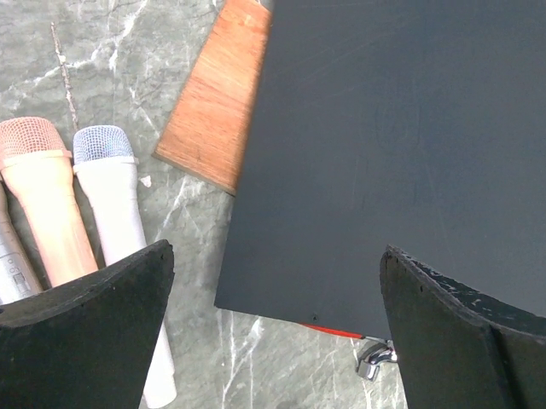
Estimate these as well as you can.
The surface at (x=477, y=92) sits 26.0 cm from the camera.
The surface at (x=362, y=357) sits 43.2 cm from the camera.
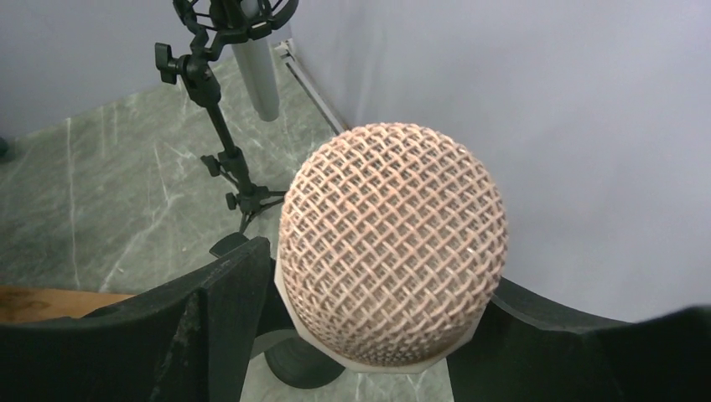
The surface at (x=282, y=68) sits 60.6 cm from the camera.
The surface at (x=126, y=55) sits 50.4 cm from the camera.
